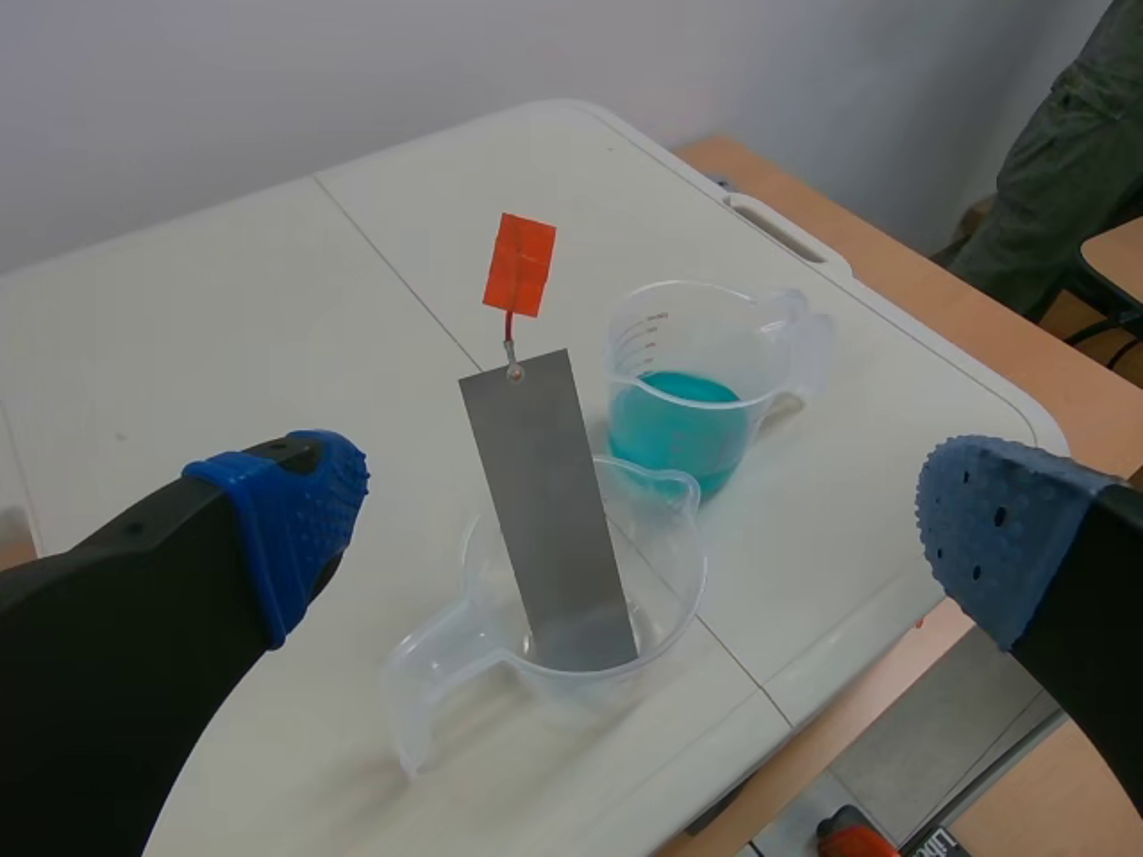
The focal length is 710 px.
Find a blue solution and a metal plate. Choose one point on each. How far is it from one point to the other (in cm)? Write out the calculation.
Blue solution: pixel (656, 432), depth ≈ 35.2 cm
Metal plate: pixel (529, 429), depth ≈ 27.8 cm
Gap across the image ≈ 5.8 cm
Depth gap = 35.2 - 27.8 = 7.4 cm
Total distance = √(gap across the image² + depth gap²) = √(5.8² + 7.4²) = 9.4 cm
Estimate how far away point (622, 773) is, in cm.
29.5
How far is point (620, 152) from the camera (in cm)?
60.3
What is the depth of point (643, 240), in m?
0.528
